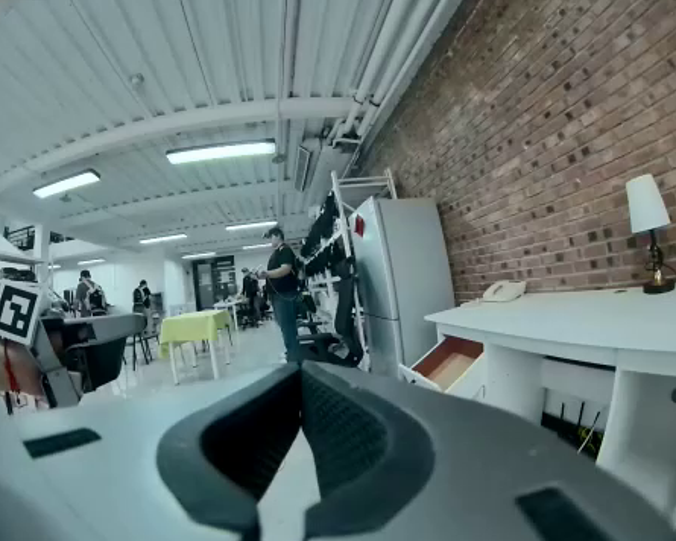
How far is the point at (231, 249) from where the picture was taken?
Approx. 14.2 ft.
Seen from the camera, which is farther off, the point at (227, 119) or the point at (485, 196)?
The point at (227, 119).
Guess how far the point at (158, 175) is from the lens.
Approx. 8.6 ft.
